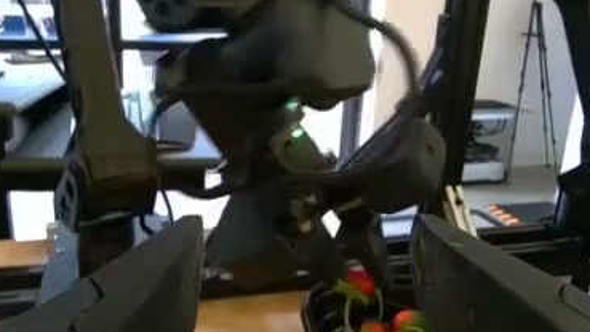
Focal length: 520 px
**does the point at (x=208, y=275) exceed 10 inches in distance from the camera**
yep

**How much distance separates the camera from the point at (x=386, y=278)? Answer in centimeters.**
37.9 centimeters

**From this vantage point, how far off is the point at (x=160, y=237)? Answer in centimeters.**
9.1 centimeters

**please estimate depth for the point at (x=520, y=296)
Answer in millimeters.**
71 millimeters

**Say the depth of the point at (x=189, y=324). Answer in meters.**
0.093 meters

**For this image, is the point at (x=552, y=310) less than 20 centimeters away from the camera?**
yep

